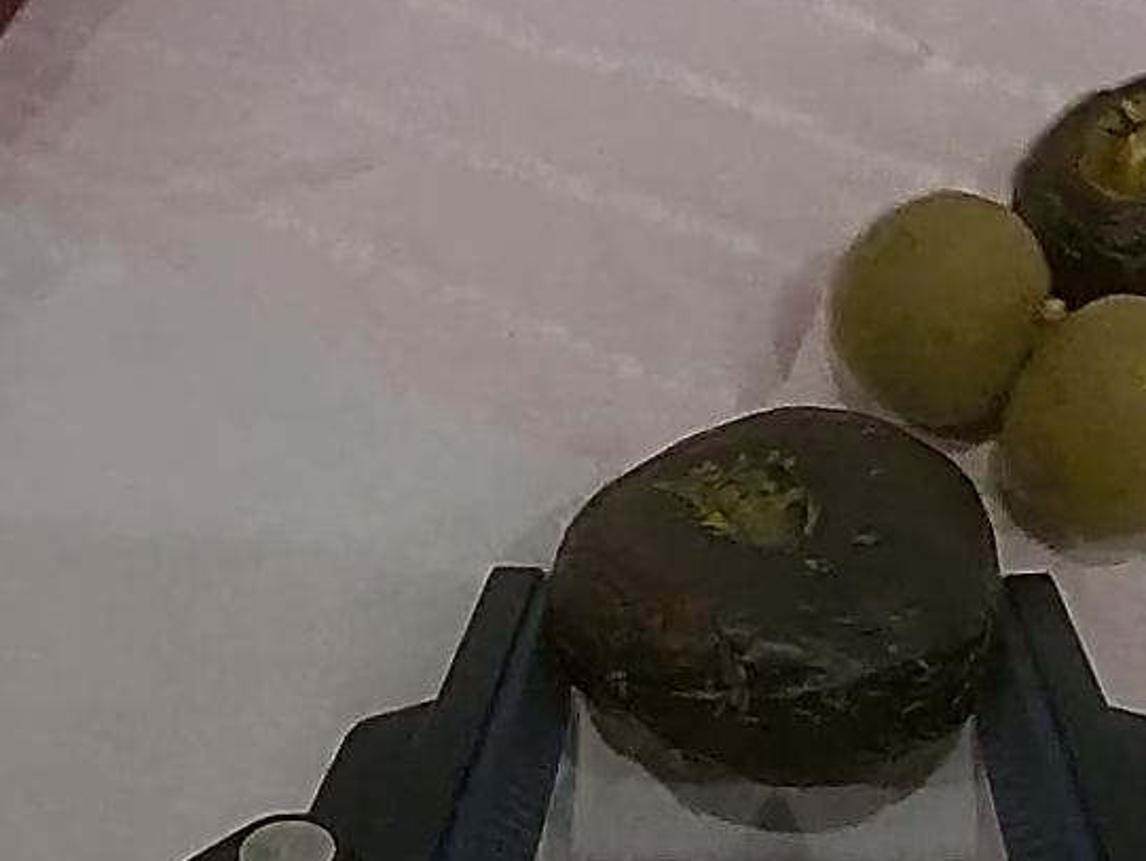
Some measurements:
What would you say the width of the dark brown fruit at 777,595 is in centimetres? -> about 3.8 centimeters
Next: the dark brown fruit at 777,595 or the green fruit at 1117,415, which is closer to the camera? -> the dark brown fruit
